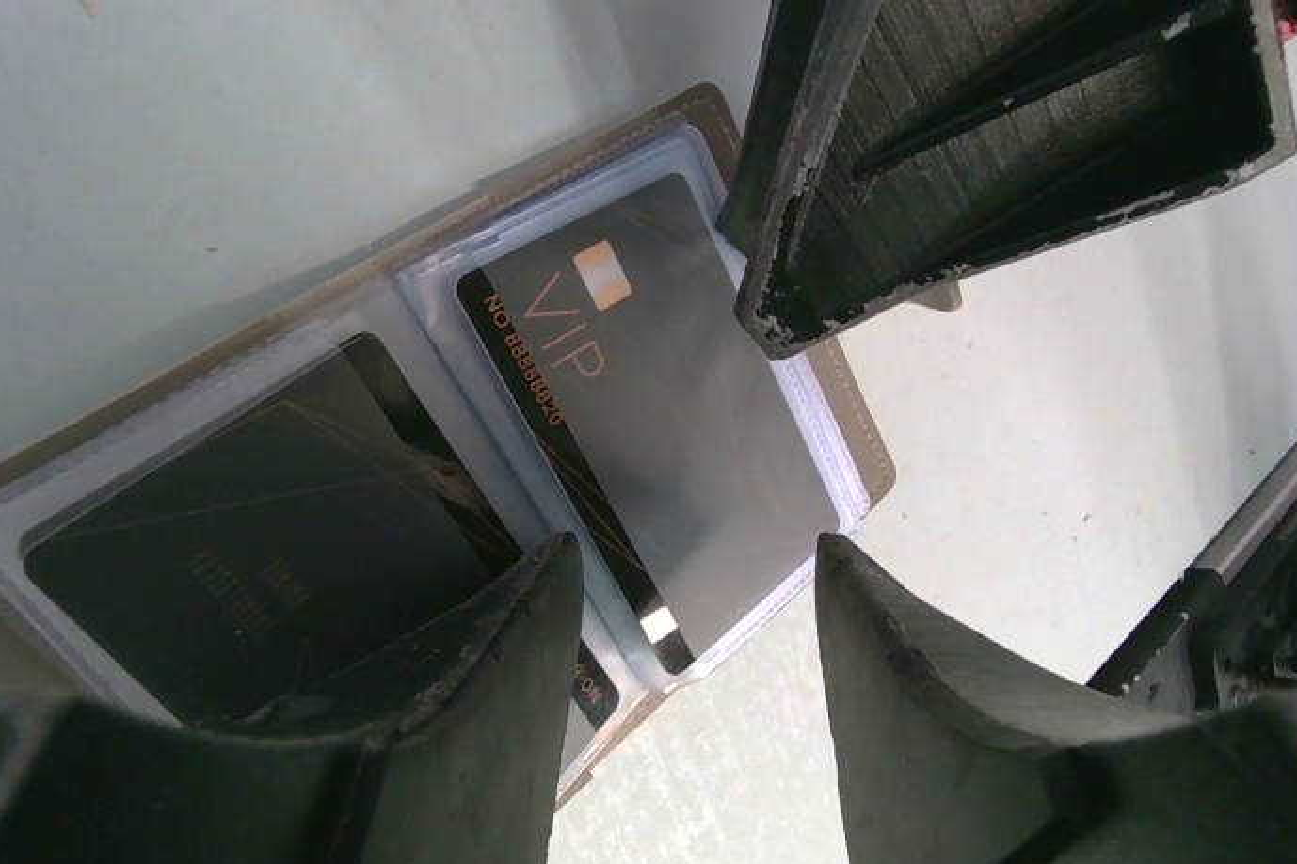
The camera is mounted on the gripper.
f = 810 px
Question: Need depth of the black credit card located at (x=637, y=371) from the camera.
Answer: 15.4 cm

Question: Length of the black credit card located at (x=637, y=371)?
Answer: 8.6 cm

